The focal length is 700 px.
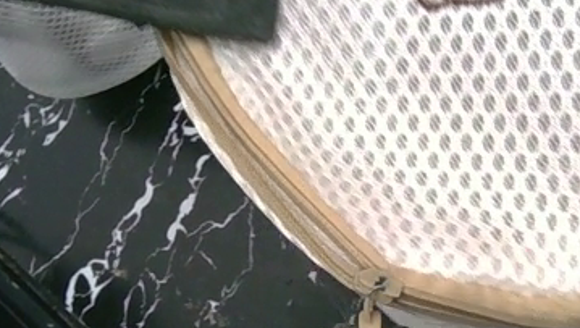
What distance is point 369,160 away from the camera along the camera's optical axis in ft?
0.493

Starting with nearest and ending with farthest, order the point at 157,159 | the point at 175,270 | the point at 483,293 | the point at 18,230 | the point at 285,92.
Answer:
the point at 483,293 → the point at 285,92 → the point at 175,270 → the point at 157,159 → the point at 18,230

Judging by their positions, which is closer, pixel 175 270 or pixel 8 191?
pixel 175 270

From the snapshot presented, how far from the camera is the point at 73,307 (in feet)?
1.404

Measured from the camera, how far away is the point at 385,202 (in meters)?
0.147

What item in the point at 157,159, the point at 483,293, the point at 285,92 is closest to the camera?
the point at 483,293

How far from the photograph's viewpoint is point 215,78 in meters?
0.166

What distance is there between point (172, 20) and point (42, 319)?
0.324 meters

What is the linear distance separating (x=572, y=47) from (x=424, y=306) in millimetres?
60

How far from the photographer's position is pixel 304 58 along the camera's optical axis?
0.161 metres

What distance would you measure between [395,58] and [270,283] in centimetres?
22.3

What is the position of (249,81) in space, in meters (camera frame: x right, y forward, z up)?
(-0.008, 0.164, 0.018)

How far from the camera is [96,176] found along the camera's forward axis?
0.458m

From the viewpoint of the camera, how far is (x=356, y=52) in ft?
0.511

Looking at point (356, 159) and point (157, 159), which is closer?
point (356, 159)

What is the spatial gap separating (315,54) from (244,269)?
0.225 m

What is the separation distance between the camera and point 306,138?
0.513 feet

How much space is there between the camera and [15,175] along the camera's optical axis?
0.503 m

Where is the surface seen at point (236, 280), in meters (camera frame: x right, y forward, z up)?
(-0.027, 0.369, -0.061)

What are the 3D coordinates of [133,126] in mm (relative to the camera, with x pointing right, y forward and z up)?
(-93, 456, 21)

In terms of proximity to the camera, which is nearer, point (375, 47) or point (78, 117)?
point (375, 47)

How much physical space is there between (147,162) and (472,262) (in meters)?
0.322

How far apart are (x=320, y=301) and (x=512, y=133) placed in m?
0.211
